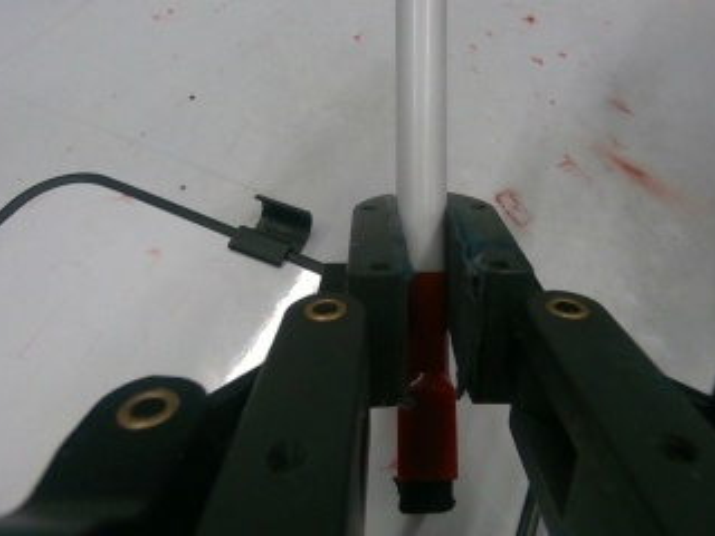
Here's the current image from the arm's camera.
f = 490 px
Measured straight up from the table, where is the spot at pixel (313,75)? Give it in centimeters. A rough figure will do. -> 0 centimeters.
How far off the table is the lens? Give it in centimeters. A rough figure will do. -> 11 centimeters.
